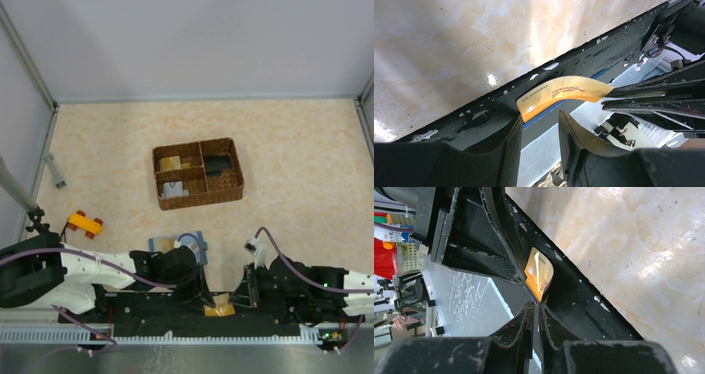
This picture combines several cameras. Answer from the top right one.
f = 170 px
From where this photo was taken, how far away is the spot at pixel [633, 64]? -> 30.7 cm
Between the spot at pixel [482, 57] and the gold-yellow credit card at pixel [561, 93], how far is it? -> 9.5 cm
Less than 20 cm from the camera: is that where the gold-yellow credit card at pixel [561, 93] is? Return a boolean. -> True
The spot at pixel [603, 37] is how far from the camera? -> 16.0 cm
